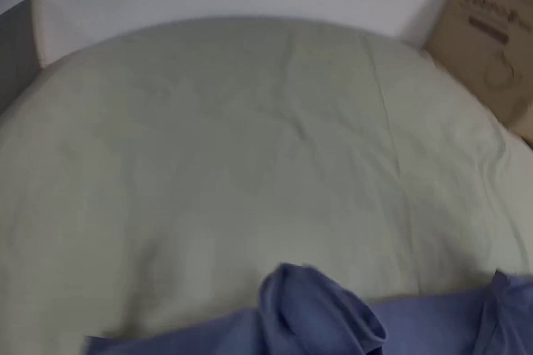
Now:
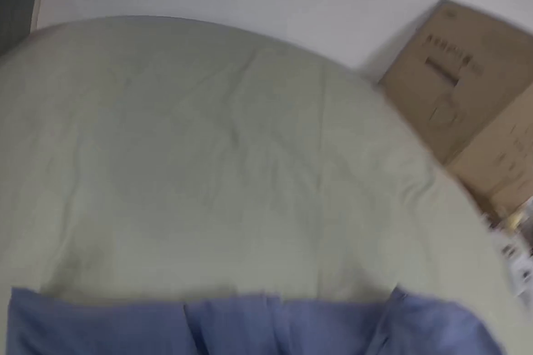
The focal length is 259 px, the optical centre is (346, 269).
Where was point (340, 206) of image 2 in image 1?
[424, 188]
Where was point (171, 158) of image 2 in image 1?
[238, 162]
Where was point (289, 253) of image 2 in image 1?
[384, 247]
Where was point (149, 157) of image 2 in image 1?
[213, 165]
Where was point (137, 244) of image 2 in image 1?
[222, 261]
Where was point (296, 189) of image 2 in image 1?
[377, 175]
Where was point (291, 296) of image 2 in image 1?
[393, 294]
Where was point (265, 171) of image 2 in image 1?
[341, 161]
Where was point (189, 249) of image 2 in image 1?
[280, 257]
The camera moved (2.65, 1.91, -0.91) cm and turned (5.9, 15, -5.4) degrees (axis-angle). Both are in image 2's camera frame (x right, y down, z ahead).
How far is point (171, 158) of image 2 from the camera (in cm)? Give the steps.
Match in image 1: (238, 162)
Lens distortion: too large to triangulate
Depth by eye ≈ 20.9 cm
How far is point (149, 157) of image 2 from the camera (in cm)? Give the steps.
Match in image 1: (213, 165)
Lens distortion: too large to triangulate
Depth by eye ≈ 19.4 cm
